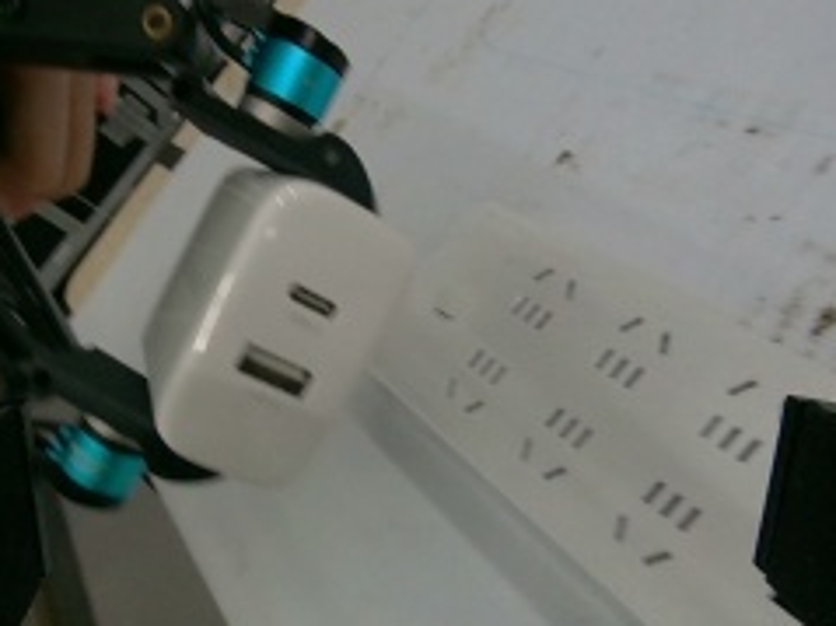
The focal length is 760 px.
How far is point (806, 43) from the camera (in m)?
0.284
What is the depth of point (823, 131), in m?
0.266
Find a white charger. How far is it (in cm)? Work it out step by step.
Location: (285, 288)
Edge pixels: (200, 459), (333, 193)
Size in pixels = √((333 - 200)² + (459 - 193)²) = 297 px
Actual size ≈ 4.8 cm
Distance from the camera = focal length · actual size / size in pixels = 760 · 4.8 / 297 = 12.3 cm
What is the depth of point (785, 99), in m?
0.280
